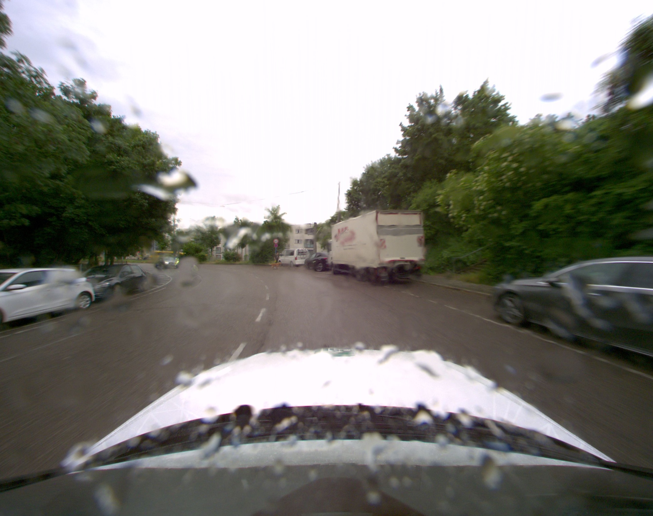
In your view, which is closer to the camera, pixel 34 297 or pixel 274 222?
pixel 34 297

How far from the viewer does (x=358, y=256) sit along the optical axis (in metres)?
12.7

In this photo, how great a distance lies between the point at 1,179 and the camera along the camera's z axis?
7.62 meters

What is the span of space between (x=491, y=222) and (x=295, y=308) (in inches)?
344

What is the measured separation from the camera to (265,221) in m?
31.2

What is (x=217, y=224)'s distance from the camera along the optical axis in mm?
41799

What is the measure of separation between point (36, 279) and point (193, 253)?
144ft

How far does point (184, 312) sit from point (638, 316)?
30.0 feet

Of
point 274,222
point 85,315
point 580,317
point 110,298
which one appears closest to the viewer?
point 580,317

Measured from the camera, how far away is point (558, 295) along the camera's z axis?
4.07m

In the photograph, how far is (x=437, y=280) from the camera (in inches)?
461

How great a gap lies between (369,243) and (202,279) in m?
13.2

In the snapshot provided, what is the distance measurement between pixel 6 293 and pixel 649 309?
40.0 ft

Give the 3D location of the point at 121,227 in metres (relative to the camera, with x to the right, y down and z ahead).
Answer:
(-14.75, -2.00, 17.16)

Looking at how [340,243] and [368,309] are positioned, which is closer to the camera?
[368,309]

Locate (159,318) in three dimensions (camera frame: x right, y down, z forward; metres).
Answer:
(-4.66, 1.65, 6.62)

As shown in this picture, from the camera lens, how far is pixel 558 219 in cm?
782

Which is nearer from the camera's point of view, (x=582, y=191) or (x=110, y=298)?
(x=582, y=191)

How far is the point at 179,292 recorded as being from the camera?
38.3ft

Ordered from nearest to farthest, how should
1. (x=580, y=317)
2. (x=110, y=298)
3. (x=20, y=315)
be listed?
(x=580, y=317) < (x=20, y=315) < (x=110, y=298)

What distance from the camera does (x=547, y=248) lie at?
26.6 ft

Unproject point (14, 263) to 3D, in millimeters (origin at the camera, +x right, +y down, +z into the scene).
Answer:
(-25791, 532, 19907)

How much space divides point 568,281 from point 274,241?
1114 inches
